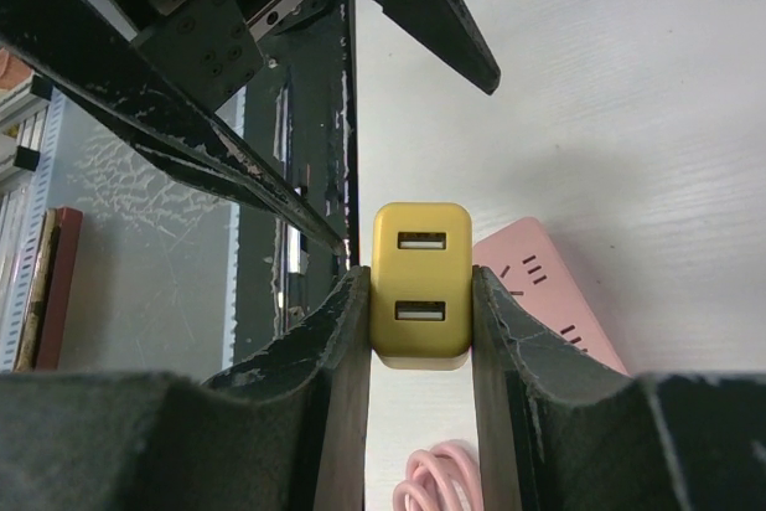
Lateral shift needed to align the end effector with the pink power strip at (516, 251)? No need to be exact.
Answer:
Looks like 5 cm right.
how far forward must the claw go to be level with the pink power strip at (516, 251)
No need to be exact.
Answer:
9 cm more.
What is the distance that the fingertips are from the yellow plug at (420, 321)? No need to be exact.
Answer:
The gap is 2 cm.
